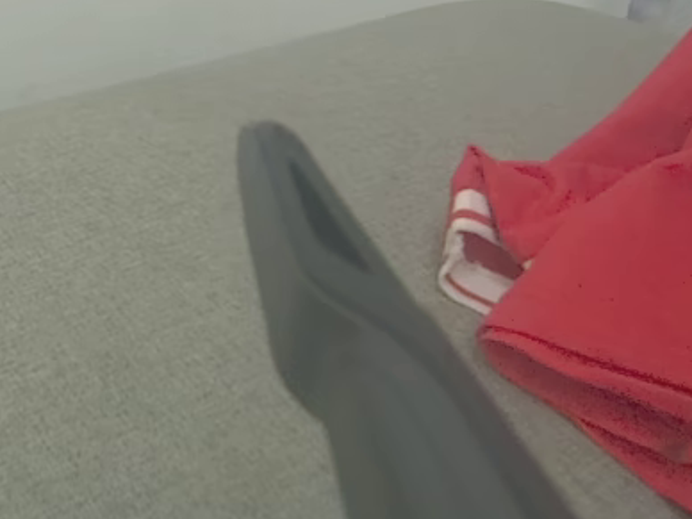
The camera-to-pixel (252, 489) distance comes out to 261mm.
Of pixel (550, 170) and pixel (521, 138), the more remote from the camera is pixel (521, 138).
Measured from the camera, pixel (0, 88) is 631mm away.
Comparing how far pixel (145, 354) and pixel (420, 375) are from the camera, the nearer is pixel (420, 375).
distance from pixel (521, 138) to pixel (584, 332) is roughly 187mm
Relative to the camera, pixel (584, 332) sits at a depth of 295mm.
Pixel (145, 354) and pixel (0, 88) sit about 420mm from each other.
